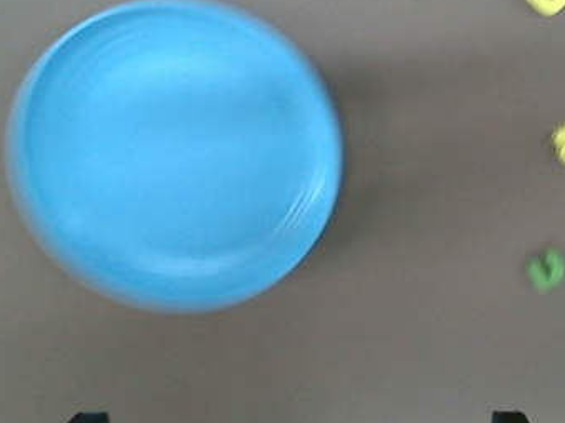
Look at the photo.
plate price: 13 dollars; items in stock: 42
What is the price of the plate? The plate's price is 13 dollars.
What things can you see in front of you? A blue plate, a small green object, two yellow objects and two dark gripper tips.
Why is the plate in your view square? The plate isn't square; it is round.
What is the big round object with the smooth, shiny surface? It is a blue plate.
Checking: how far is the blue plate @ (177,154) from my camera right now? 0.424 metres
